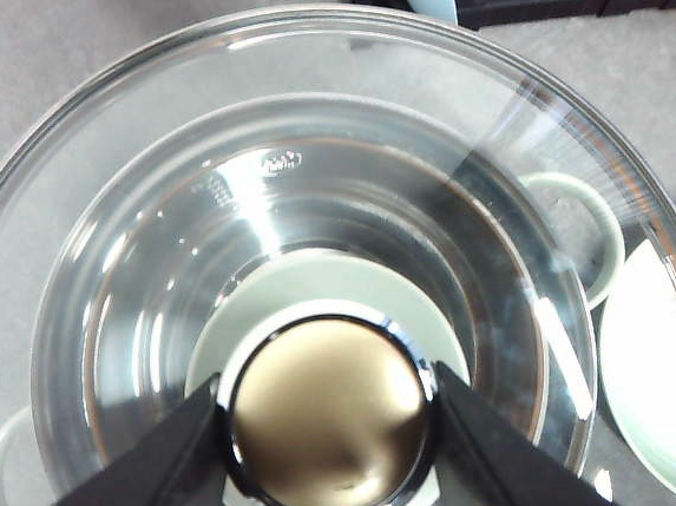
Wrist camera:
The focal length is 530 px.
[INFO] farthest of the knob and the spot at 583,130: the spot at 583,130
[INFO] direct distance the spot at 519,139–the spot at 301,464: 13.1 centimeters
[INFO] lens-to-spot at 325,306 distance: 10.5 centimeters
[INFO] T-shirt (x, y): not visible
